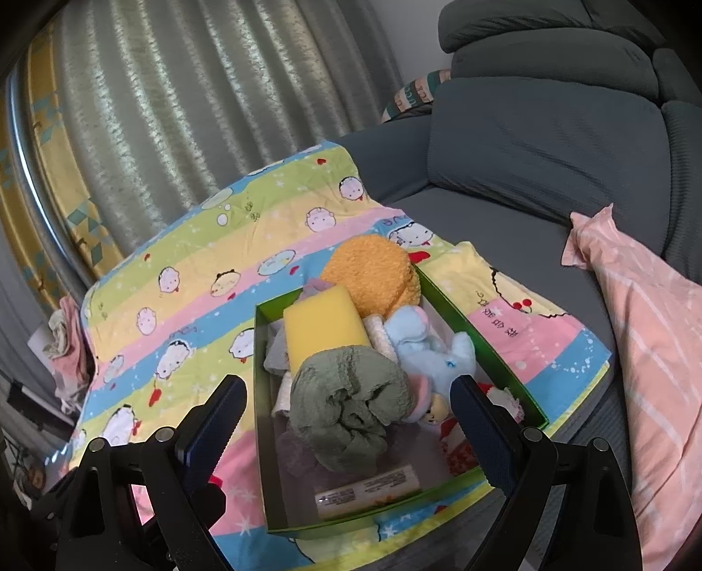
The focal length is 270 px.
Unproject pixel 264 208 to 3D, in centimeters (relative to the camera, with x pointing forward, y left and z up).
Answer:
(68.5, 22.8, 20.7)

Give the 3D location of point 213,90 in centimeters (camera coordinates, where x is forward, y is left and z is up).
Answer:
(80.8, 56.1, 81.3)

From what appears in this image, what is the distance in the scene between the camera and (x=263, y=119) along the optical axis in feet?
3.147

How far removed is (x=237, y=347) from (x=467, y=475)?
39.7 centimetres

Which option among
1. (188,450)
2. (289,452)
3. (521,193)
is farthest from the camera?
(521,193)

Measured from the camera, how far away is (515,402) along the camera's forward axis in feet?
0.530

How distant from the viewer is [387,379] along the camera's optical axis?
154mm

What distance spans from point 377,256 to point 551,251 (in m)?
0.337

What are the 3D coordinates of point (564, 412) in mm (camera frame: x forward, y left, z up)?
(183, -208, -119)

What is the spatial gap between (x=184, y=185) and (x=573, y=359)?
1.247 m

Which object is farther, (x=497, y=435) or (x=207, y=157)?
(x=207, y=157)

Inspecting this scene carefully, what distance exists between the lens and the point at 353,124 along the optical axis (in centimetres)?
113.9

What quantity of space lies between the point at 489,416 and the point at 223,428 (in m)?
0.095

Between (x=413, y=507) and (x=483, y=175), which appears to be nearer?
(x=413, y=507)

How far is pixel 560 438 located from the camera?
166 mm

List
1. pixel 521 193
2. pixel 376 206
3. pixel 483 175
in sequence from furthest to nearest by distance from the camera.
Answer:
pixel 376 206 → pixel 483 175 → pixel 521 193

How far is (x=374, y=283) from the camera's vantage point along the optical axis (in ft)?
0.997

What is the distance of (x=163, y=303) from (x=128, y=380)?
0.789ft

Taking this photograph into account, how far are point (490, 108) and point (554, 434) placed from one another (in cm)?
69.8

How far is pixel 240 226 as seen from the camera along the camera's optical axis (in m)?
0.680

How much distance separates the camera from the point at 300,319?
229 millimetres

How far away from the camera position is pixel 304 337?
8.43 inches

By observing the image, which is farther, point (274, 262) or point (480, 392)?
point (274, 262)
